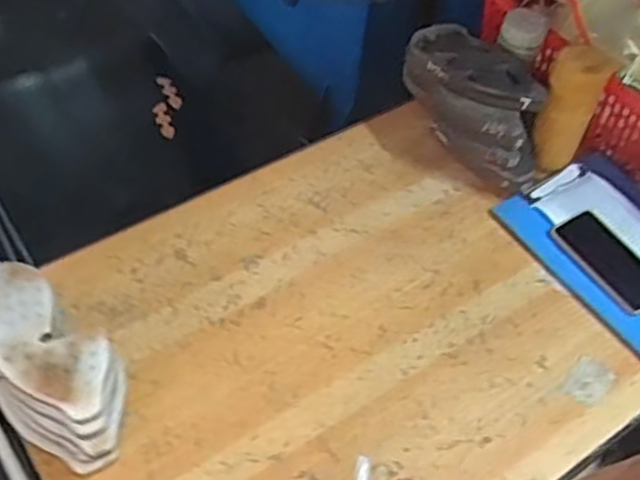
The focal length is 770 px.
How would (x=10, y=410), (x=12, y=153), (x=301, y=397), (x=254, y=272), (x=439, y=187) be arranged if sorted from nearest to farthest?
(x=10, y=410) < (x=301, y=397) < (x=254, y=272) < (x=439, y=187) < (x=12, y=153)

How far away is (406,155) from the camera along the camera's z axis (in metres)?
1.226

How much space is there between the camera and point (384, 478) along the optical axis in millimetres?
880

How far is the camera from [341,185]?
1.174 meters

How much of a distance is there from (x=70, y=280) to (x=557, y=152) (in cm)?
72.2

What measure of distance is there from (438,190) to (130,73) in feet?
4.186

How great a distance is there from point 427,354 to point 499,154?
1.023ft

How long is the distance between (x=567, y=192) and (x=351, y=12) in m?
0.747

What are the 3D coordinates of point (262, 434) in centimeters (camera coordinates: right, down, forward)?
(-6.7, 23.0, 91.3)

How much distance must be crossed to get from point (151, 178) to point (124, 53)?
1.223 feet

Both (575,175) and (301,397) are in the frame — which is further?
(575,175)

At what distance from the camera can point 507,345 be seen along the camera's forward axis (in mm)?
1014

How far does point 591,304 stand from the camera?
1049mm

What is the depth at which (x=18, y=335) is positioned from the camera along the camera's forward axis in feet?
2.623

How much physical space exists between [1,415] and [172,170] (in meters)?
1.495

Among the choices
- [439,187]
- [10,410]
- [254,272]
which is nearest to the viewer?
[10,410]

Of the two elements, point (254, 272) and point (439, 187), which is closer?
point (254, 272)

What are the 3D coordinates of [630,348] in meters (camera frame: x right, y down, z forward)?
(0.400, 0.141, 1.006)

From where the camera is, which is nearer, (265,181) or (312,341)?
(312,341)

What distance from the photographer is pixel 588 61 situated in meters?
1.076

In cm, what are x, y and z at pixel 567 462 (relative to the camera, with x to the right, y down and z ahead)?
(28.9, 26.0, 90.8)

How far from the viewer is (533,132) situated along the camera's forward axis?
43.57 inches

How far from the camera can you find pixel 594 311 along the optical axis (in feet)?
3.422
